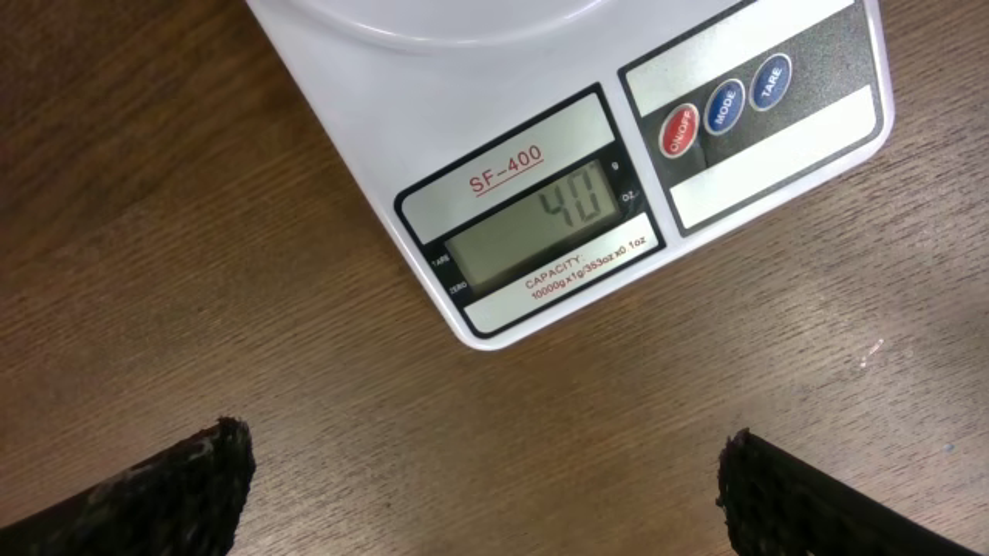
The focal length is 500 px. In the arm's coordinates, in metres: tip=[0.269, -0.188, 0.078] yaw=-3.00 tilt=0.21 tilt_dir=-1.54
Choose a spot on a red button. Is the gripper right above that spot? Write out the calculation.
Red button: at (677, 132)
Going straight down, the gripper lands at: (487, 329)
Error right in the image ≈ 0.054 m
Error up in the image ≈ 0.063 m
Image right, in the arm's axes = (cos(yaw), sin(yaw)) = (cos(-3.00), sin(-3.00)) = (-0.990, -0.141)
Image up, in the arm's axes = (-sin(yaw), cos(yaw)) = (0.141, -0.990)
Move = error right × image right + error up × image up = 0.054 × (-0.990, -0.141) + 0.063 × (0.141, -0.990) = (-0.045, -0.070) m
Target = tip + move = (0.269, -0.188) + (-0.045, -0.070) = (0.224, -0.258) m
Distance to move = √((-0.045)² + (-0.070)²) = 0.083 m
Lined up (within 0.02 m)? 0.083 ≥ 0.02, so no
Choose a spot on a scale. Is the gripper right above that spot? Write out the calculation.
Scale: at (567, 133)
Going straight down, the gripper lands at: (487, 329)
Error right in the image ≈ 0.022 m
Error up in the image ≈ 0.063 m
Image right, in the arm's axes = (cos(yaw), sin(yaw)) = (cos(-3.00), sin(-3.00)) = (-0.990, -0.141)
Image up, in the arm's axes = (-sin(yaw), cos(yaw)) = (0.141, -0.990)
Move = error right × image right + error up × image up = 0.022 × (-0.990, -0.141) + 0.063 × (0.141, -0.990) = (-0.013, -0.065) m
Target = tip + move = (0.269, -0.188) + (-0.013, -0.065) = (0.256, -0.253) m
Distance to move = √((-0.013)² + (-0.065)²) = 0.066 m
Lined up (within 0.02 m)? 0.066 ≥ 0.02, so no
